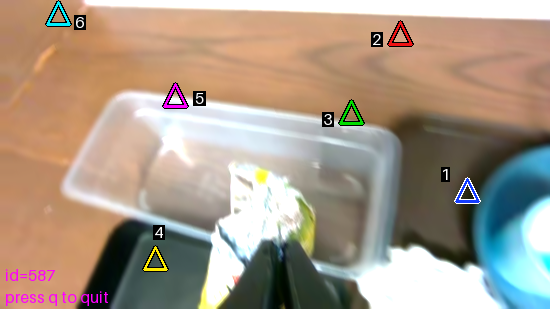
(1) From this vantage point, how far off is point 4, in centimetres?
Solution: about 33.0 cm
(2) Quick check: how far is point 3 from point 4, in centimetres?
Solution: about 30.7 cm
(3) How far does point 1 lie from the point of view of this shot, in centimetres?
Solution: about 30.6 cm
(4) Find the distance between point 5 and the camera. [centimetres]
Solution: about 44.0 cm
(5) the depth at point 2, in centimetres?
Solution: about 41.7 cm
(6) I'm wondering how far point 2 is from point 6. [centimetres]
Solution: about 69.5 cm
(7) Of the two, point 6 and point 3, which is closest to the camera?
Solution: point 3
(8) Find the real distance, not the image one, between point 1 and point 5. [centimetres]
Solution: about 41.6 cm
